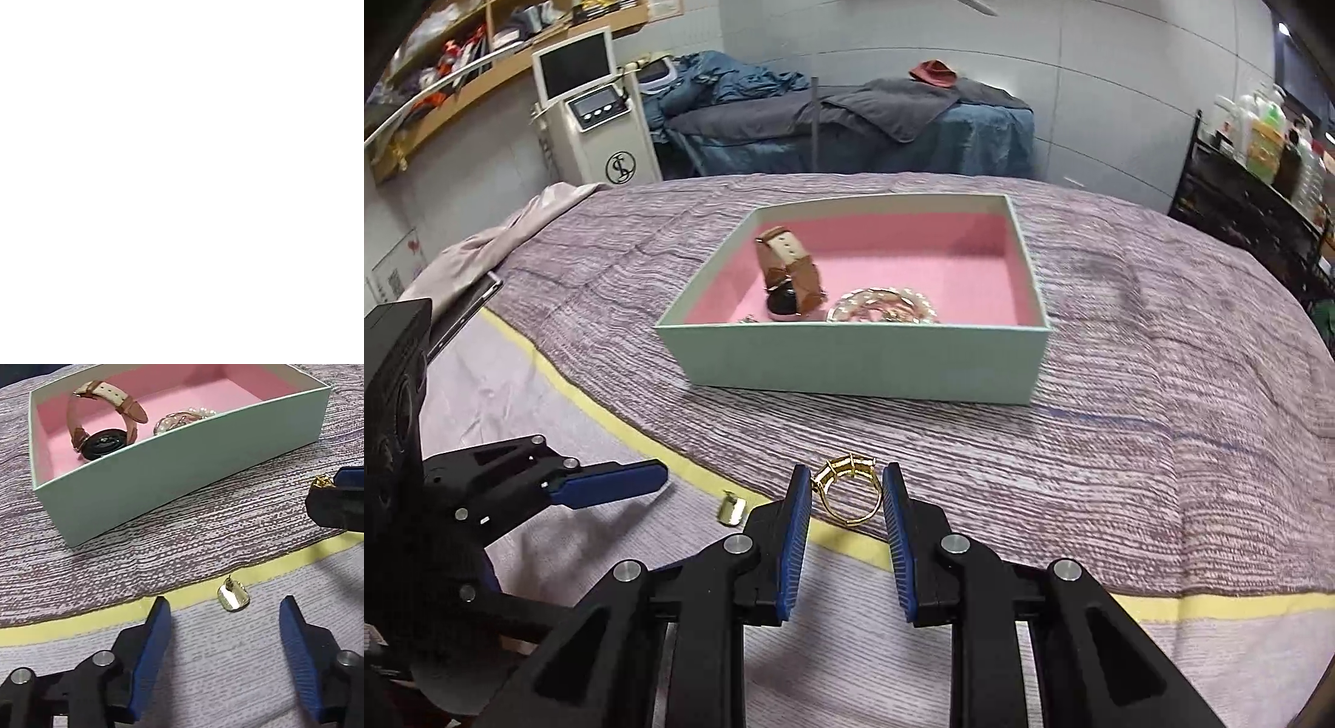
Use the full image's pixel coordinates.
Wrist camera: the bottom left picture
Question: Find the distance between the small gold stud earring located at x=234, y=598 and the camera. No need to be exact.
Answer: Approx. 13 cm

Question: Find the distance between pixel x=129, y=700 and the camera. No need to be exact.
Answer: Approx. 7 cm

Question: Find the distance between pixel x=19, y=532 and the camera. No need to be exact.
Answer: Approx. 17 cm

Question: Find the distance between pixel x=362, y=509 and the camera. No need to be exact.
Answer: Approx. 9 cm

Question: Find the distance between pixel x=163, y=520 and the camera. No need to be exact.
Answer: Approx. 17 cm

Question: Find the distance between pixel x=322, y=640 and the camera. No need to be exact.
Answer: Approx. 8 cm

